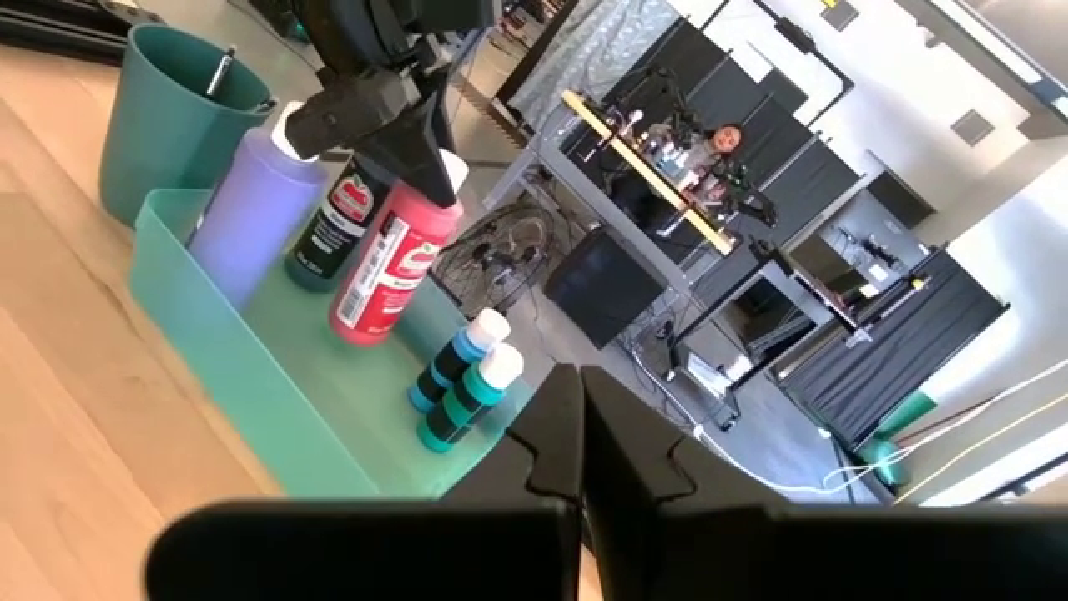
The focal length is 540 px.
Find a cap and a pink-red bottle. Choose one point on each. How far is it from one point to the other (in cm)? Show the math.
Cap: pixel (503, 364), depth ≈ 38.7 cm
Pink-red bottle: pixel (413, 226), depth ≈ 36.0 cm
Gap in the image plane ≈ 11.2 cm
Depth gap = 38.7 - 36.0 = 2.7 cm
Straight-line distance = √(gap in the image plane² + depth gap²) = √(11.2² + 2.7²) = 11.5 cm
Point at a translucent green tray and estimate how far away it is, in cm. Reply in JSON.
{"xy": [357, 436], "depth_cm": 38.3}
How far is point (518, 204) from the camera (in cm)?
216.2
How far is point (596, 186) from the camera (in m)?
3.113
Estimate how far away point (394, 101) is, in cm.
25.7
